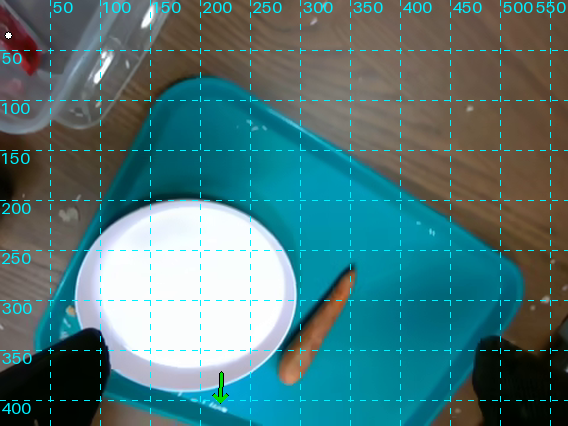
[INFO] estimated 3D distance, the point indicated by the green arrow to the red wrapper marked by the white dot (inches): 14.2
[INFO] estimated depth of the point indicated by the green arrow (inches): 15.6
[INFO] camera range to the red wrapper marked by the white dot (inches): 9.6
